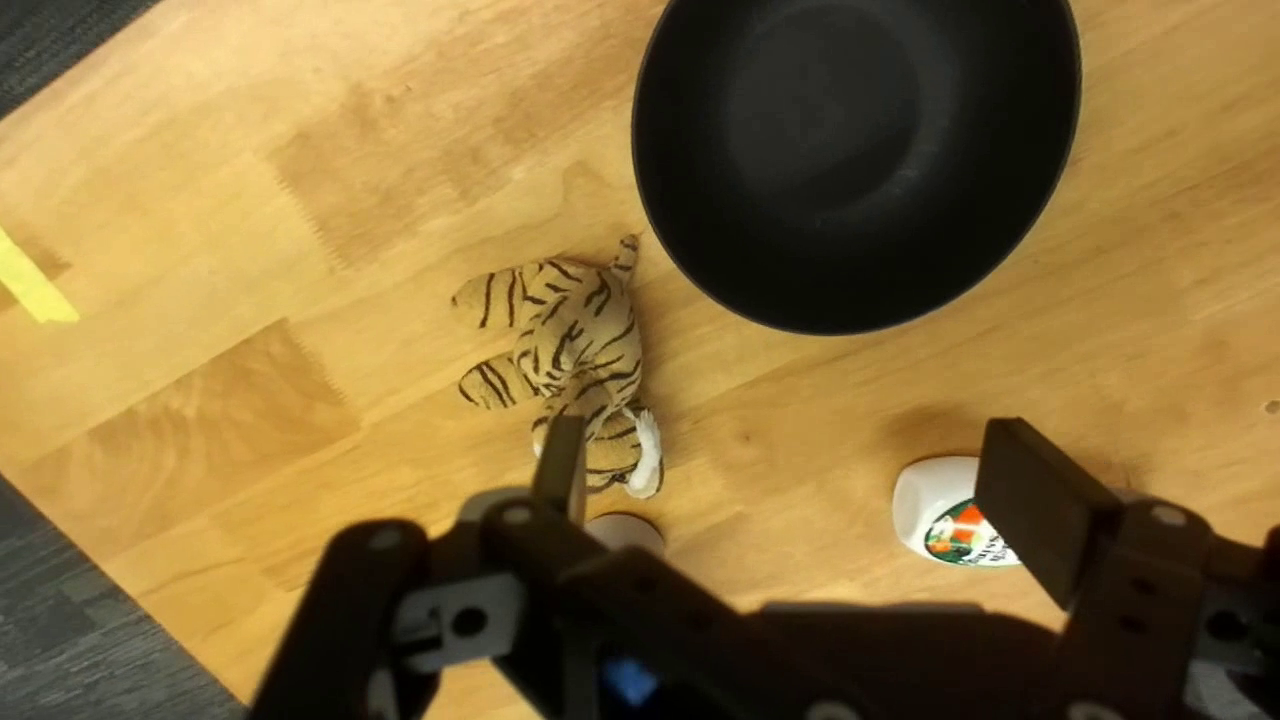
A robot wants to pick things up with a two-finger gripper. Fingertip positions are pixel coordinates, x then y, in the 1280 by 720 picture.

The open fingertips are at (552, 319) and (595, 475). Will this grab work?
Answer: No

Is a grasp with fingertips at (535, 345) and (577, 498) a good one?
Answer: No

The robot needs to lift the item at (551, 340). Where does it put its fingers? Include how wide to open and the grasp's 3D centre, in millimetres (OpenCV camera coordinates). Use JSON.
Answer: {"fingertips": [[481, 354], [647, 352]], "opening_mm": 76, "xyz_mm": [-36, -5, 334]}

